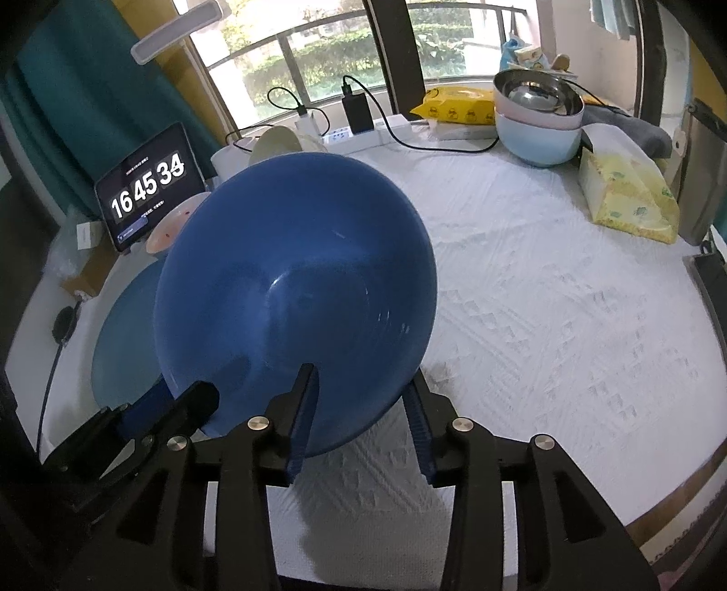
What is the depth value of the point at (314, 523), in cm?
~13 centimetres

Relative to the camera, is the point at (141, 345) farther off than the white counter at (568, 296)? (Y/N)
Y

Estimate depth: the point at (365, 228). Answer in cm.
~16 centimetres

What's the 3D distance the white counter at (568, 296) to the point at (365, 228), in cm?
~17 centimetres

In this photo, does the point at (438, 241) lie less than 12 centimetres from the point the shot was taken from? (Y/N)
N

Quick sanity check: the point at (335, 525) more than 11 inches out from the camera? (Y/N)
N

